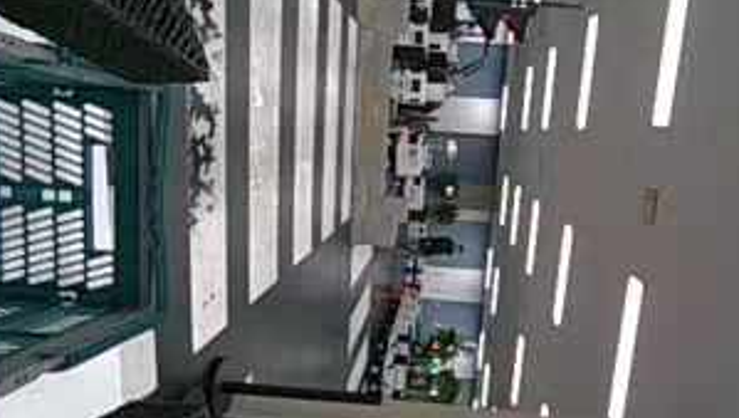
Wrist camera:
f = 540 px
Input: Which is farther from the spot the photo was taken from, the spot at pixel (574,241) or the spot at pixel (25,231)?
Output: the spot at pixel (574,241)
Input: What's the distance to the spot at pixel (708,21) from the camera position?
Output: around 3.29 metres
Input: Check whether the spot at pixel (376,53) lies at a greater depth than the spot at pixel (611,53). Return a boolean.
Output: true
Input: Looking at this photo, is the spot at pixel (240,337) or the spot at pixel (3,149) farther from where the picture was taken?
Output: the spot at pixel (240,337)
